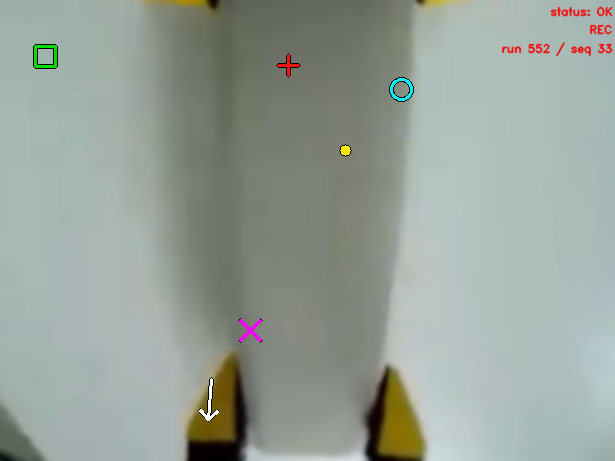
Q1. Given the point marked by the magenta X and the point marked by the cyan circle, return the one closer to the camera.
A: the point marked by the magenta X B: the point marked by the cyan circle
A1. B

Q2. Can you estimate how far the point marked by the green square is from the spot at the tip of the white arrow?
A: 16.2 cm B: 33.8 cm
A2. A

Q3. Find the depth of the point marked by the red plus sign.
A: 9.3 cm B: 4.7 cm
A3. A

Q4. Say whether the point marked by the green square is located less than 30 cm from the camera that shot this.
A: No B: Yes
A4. B

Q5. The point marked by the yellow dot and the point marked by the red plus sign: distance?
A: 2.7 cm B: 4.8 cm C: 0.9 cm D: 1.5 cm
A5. A

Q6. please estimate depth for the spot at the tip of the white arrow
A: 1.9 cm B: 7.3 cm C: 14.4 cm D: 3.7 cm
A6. C

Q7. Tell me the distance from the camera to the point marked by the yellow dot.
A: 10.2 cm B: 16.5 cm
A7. A

